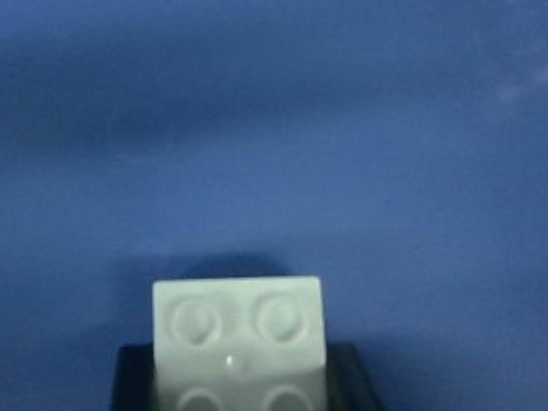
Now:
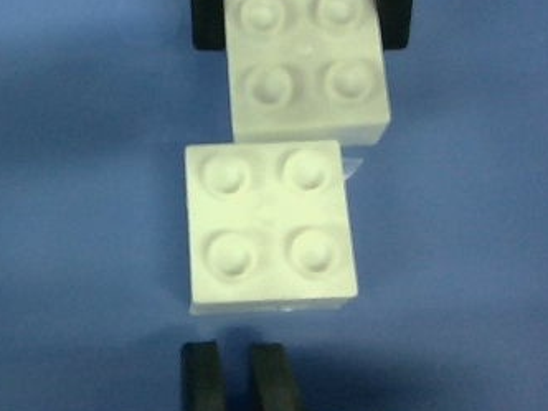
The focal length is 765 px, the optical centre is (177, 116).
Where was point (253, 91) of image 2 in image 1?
moved
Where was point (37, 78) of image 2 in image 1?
[32, 197]
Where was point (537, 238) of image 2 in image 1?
out of view
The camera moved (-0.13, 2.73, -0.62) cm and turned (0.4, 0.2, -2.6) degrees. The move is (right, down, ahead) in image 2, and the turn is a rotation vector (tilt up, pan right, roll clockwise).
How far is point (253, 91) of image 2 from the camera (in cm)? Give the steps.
Same point in image 1: it moved, so can't triangulate
Estimated depth ~ 15.6 cm
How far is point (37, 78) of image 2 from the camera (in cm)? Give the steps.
Same point in image 1: (32, 197)
Lens distortion: small
Corrected for the turn = (32, 197) rotated by (-0.4, -0.2, 2.6) degrees = (25, 196)
Parallax in y = 196 - 78 = 118 px
Pixels from centre = 196 - 116 = 80 px
Depth = (focal length * move down - pixels from centre * move ahead) / parallax = (765 * 2.73 - 80 * (-0.62)) / 118 = (2088.45 - (-49.6)) / 118 = 2138.05 / 118 = 18.1 cm
